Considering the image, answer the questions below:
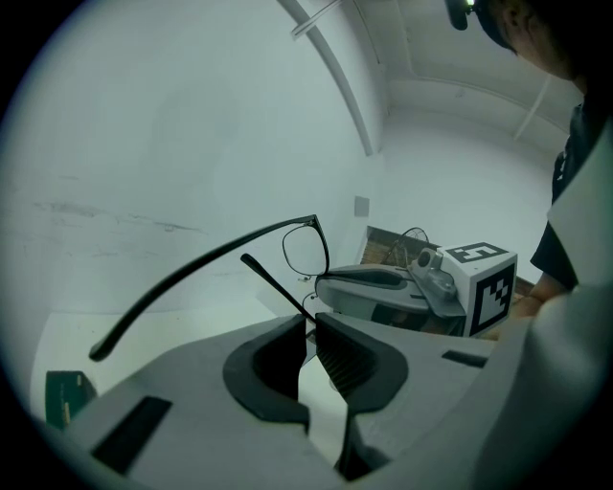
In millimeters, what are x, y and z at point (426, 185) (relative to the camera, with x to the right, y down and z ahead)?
(1224, -595, 1189)

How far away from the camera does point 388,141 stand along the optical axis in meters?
1.410

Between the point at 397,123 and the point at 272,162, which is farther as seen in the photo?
the point at 397,123

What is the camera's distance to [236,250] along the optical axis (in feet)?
1.723

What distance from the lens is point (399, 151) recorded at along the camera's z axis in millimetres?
1341

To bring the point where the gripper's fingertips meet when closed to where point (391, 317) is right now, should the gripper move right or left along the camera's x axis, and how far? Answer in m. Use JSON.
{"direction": "right", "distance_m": 0.064}

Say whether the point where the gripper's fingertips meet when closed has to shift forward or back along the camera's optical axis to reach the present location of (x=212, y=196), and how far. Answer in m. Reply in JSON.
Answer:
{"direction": "forward", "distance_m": 0.286}

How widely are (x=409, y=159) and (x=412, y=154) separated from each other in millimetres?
77

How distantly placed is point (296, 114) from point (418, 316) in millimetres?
792

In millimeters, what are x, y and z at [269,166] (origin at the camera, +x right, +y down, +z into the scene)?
(-153, -308, 532)

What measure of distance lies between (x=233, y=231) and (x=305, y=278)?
644mm

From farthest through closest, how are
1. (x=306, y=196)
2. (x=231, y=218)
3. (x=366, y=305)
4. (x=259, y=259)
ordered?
1. (x=306, y=196)
2. (x=259, y=259)
3. (x=231, y=218)
4. (x=366, y=305)

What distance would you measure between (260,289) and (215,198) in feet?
1.537

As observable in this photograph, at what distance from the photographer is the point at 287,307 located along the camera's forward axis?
3.054 ft

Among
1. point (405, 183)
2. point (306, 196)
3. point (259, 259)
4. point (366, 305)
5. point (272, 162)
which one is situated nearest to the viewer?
point (366, 305)

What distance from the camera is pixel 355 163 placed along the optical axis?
46.70 inches

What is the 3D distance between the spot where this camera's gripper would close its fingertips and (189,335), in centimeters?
46.6

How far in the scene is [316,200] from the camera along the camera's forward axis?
0.867 meters

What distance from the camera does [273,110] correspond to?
44.2cm

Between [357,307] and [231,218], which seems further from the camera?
[231,218]

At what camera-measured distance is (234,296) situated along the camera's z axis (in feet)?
1.838

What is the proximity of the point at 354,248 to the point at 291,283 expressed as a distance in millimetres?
868

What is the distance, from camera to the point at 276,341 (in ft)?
0.230

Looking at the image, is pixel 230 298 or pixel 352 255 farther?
pixel 352 255

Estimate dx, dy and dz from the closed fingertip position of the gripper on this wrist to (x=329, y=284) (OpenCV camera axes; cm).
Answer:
(1.2, -1.3, 2.5)

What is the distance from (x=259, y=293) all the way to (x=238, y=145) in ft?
2.107

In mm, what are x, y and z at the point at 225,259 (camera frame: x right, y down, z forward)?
(-307, 64, 496)
